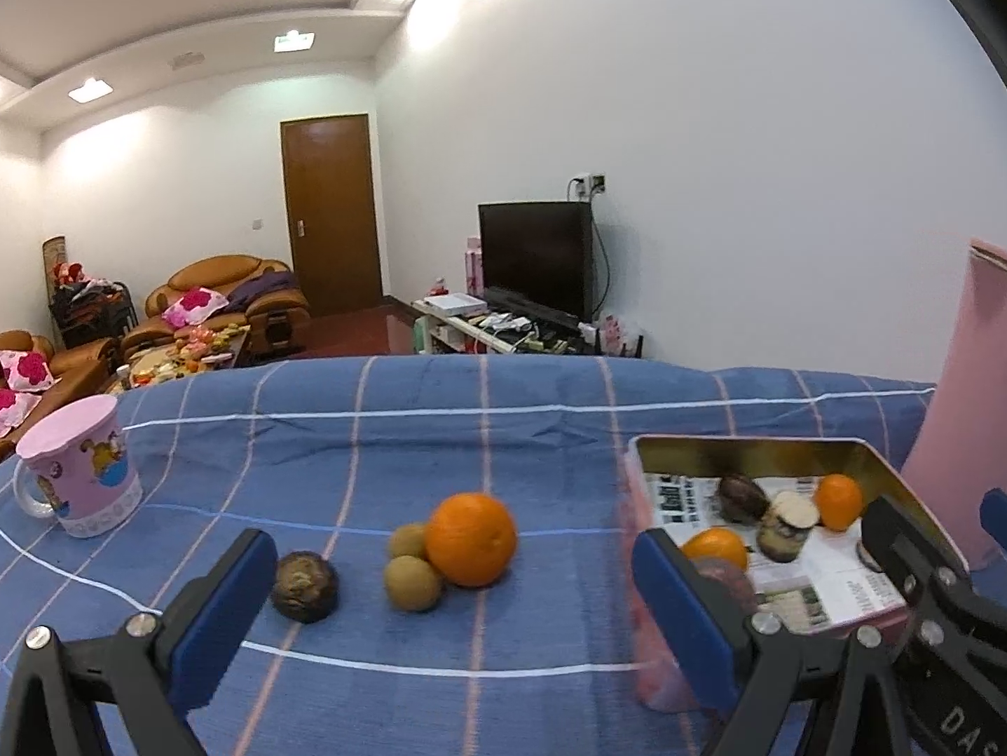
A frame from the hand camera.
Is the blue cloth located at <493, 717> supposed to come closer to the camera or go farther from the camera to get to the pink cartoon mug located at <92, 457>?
farther
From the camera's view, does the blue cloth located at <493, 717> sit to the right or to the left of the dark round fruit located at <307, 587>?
right
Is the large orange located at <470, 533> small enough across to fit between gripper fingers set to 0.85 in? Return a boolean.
false
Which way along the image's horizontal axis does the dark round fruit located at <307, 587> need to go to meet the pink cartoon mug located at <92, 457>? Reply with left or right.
left
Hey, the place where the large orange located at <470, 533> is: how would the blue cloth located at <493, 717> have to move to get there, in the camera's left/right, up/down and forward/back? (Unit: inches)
left: 0.3 in, up: 2.6 in, forward: 2.1 in
